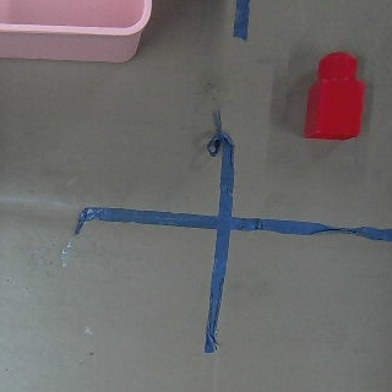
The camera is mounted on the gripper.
Operator: Tell me the width of the red brick located at [335, 97] in the real world. Roughly is fine. Answer in a sentence.
Robot: The span of the red brick located at [335, 97] from edge to edge is 37 millimetres.
Operator: Along its longest axis, how long is the red brick located at [335, 97]? Roughly is fine. Answer in a sentence.
Robot: Measured along its longest side, the red brick located at [335, 97] is about 62 millimetres.
